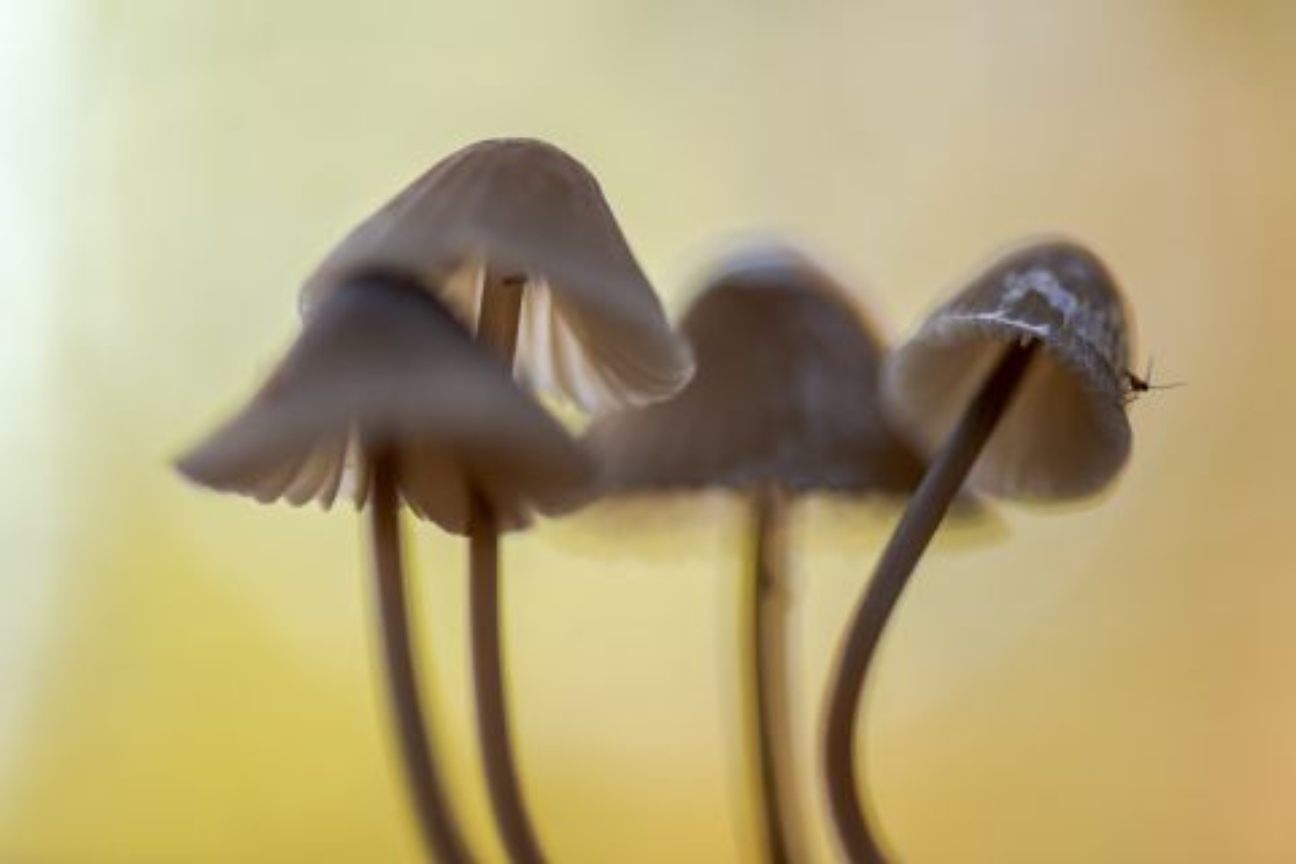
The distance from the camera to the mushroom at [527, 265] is 131 millimeters.
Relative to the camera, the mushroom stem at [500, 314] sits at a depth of 142 millimeters.
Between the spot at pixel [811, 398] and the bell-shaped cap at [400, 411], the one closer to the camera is the bell-shaped cap at [400, 411].
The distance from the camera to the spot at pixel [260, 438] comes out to 124 millimeters.
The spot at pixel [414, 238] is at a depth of 130 millimeters.
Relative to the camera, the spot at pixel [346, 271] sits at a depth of 130 millimeters.
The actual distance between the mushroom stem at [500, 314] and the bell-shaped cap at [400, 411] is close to 19 millimeters.
